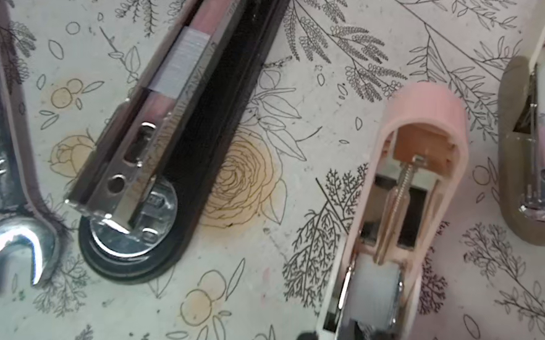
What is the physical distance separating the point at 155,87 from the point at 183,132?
0.021 meters

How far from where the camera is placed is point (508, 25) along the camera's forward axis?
174mm

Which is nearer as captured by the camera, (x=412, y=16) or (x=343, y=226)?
(x=343, y=226)

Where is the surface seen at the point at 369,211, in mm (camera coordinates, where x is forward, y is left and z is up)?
(115, -28, -11)

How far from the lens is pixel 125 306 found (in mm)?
157

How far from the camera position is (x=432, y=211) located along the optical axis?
107 millimetres

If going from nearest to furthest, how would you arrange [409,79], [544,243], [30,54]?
[544,243], [409,79], [30,54]

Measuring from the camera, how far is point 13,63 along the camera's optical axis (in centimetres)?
19.2

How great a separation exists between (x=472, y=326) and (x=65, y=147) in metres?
0.163

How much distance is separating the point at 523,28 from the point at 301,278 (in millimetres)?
145

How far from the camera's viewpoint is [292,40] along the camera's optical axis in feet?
0.600

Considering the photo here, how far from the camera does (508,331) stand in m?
0.139

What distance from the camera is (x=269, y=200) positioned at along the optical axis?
162 mm

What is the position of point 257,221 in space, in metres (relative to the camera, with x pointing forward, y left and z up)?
(0.160, 0.004, -0.017)

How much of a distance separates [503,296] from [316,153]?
84 millimetres

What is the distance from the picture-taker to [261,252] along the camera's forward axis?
15.7cm

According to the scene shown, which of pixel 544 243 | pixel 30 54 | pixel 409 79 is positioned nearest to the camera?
pixel 544 243

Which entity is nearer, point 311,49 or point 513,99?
point 513,99

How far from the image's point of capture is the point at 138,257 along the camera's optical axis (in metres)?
0.154

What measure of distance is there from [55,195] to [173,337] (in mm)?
67

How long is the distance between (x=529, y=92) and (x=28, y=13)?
214 millimetres

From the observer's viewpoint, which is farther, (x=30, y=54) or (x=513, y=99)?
(x=30, y=54)

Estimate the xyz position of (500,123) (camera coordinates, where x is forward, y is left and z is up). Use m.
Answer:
(0.157, -0.094, 0.018)
